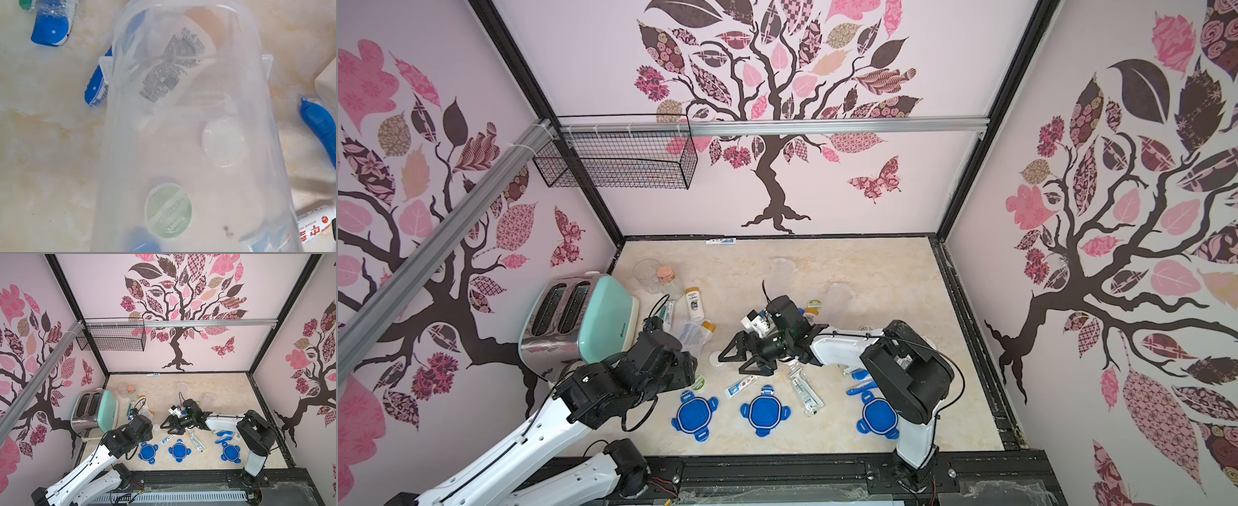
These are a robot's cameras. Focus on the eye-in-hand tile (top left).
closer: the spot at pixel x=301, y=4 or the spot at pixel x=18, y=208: the spot at pixel x=18, y=208
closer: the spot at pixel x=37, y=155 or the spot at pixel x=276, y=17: the spot at pixel x=37, y=155
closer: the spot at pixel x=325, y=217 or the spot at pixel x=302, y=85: the spot at pixel x=325, y=217
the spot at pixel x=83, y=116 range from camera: 0.257m
